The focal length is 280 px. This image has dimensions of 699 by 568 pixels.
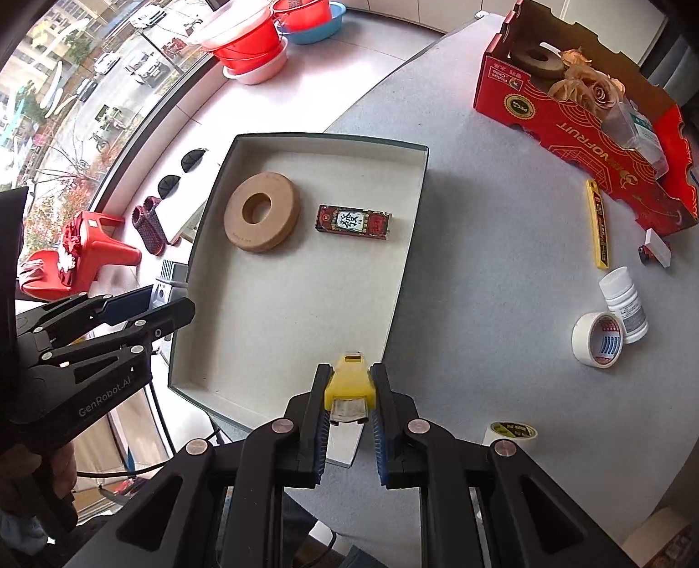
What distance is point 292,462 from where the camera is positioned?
65mm

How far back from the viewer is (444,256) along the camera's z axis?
241 mm

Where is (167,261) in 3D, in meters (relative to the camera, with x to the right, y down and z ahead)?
(-0.126, -0.017, 0.166)

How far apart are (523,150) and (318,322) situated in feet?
0.929

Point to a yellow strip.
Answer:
(597,225)

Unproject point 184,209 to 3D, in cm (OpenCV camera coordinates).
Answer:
(-51.0, -23.8, 74.6)

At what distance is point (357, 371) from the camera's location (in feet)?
0.355

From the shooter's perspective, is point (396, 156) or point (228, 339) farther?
point (228, 339)

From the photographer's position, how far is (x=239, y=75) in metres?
0.927

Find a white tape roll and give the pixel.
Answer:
(595, 339)

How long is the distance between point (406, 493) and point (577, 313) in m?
0.244

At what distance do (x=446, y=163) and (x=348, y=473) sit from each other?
32.3 cm

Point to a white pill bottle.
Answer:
(624,302)

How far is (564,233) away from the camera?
0.721 ft

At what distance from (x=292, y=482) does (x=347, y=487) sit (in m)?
0.224

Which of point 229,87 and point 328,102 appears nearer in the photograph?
point 328,102

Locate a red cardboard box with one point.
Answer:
[590,125]

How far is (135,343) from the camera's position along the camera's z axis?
11.3 centimetres

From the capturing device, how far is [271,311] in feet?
0.852

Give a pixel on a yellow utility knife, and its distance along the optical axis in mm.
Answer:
(351, 384), 93 mm

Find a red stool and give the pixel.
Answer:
(80, 257)

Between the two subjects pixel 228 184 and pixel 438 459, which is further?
pixel 228 184

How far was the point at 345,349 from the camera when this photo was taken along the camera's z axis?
244 mm
